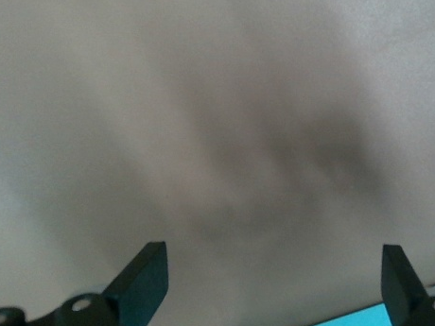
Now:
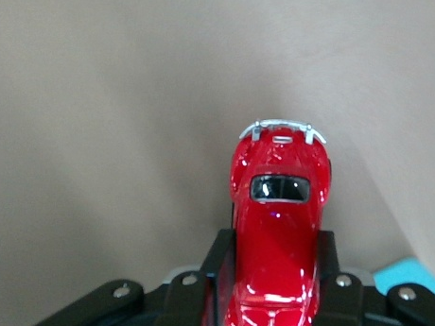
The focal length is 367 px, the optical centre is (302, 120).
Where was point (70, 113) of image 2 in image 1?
[206, 57]
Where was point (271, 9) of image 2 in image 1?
out of view
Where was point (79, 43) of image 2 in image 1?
out of view
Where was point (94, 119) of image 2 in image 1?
[232, 63]
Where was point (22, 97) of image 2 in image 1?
[154, 38]
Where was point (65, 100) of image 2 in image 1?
[201, 41]
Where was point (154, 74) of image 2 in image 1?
[302, 8]
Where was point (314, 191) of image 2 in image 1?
moved
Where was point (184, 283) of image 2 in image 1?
on the gripper
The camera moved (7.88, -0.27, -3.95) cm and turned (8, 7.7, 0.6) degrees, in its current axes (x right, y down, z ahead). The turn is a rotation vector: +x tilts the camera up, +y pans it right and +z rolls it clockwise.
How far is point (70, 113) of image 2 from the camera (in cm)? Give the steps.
Same point in image 1: (206, 57)
Lens distortion: small
With the camera's turn undone = (206, 57) rotated by (-8, -7.7, -0.6) degrees = (152, 109)
Disparity in x = 152 - 70 = 82 px
Pixels from centre = 152 - 302 = -150 px
Depth = (focal length · move right - pixels from centre · move ahead) / disparity = (367 · 7.88 - (-150) · (-3.95)) / 82 = (2891.96 - 592.5) / 82 = 2299.46 / 82 = 28.0 cm
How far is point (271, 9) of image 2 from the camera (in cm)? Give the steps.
Same point in image 1: out of view, so can't triangulate
Depth ≈ 27.1 cm
